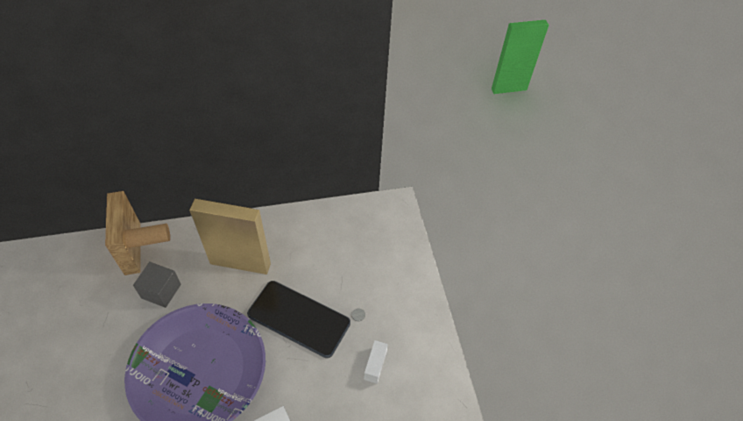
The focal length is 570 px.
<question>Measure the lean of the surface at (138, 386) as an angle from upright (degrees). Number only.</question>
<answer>63</answer>
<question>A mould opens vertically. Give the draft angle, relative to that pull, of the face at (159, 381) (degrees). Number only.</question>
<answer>90</answer>
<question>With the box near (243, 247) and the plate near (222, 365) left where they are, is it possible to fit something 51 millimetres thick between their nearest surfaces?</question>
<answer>yep</answer>
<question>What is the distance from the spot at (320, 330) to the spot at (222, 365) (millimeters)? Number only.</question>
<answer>153</answer>
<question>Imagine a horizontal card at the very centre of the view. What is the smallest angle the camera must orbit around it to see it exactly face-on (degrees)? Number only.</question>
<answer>36</answer>
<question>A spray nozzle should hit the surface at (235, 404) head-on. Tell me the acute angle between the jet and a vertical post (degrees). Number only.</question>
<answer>26</answer>
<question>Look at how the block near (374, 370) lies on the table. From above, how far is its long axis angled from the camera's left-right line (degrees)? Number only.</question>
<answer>73</answer>
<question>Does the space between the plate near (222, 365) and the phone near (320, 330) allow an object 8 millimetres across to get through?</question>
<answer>yep</answer>
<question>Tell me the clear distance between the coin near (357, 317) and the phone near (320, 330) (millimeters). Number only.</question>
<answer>6</answer>
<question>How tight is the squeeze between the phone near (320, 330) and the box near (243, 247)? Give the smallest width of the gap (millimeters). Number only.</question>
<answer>16</answer>
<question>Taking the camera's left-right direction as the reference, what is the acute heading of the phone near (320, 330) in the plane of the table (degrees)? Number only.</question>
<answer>27</answer>
